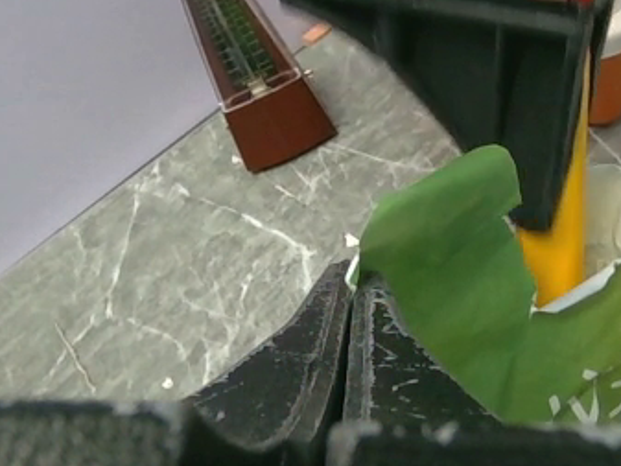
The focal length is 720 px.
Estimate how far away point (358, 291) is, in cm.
12.8
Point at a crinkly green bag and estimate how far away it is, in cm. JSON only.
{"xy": [441, 244], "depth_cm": 16.9}
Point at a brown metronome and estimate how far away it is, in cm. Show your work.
Location: (277, 120)
Endpoints: (206, 67), (275, 32)
Size in the image = sqrt((275 - 206)^2 + (67 - 32)^2) = 77 px
Physical size ≈ 6.9 cm
Depth = focal length * physical size / size in the image = 720 * 6.9 / 77 = 64.5 cm
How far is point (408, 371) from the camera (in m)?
0.092
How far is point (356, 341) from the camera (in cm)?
10.2
